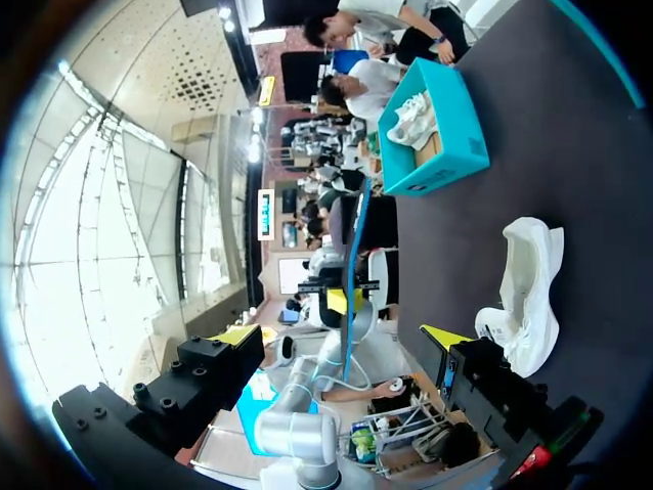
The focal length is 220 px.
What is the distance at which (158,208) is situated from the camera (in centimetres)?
424.1

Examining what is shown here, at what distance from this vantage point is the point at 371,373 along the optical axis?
3.064 ft

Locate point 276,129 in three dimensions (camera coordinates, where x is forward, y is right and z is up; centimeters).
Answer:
(605.1, -162.6, 367.8)

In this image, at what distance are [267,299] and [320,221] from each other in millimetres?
6329

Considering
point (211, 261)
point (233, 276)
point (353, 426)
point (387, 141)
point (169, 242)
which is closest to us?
point (387, 141)

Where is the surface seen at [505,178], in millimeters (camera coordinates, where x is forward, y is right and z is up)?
(320, 369, 144)

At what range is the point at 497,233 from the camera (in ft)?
1.18

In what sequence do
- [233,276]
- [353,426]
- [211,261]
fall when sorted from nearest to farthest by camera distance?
[353,426] → [211,261] → [233,276]

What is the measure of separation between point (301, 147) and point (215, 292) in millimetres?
5037

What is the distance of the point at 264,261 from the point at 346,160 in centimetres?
473.7

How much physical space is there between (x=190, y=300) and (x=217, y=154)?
4.22 m

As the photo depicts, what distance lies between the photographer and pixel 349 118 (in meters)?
4.38

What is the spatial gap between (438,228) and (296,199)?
7.01 metres

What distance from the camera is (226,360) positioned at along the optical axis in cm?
7.1

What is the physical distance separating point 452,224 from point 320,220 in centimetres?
156.8

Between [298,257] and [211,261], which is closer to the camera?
[211,261]

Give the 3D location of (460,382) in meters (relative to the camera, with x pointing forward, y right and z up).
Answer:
(0.060, 0.052, -0.054)

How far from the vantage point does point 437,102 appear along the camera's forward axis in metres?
0.35

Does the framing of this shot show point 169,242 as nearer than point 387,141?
No

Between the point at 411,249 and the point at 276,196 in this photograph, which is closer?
the point at 411,249

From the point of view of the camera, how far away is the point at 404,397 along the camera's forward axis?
2086 millimetres

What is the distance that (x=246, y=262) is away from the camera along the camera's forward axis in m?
7.49

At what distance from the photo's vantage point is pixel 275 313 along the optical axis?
6659mm
